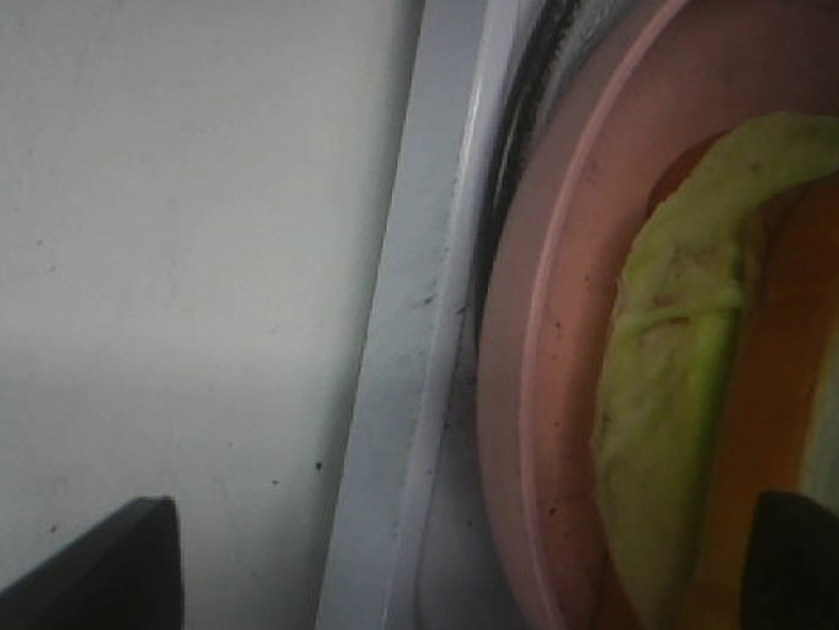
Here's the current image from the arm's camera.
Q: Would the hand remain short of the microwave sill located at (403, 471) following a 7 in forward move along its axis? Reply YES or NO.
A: NO
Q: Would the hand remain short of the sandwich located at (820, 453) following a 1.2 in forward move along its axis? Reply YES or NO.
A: YES
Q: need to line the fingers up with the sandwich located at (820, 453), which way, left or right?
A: Right for the sandwich located at (820, 453).
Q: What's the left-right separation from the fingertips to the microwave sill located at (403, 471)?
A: About 0.012 m left.
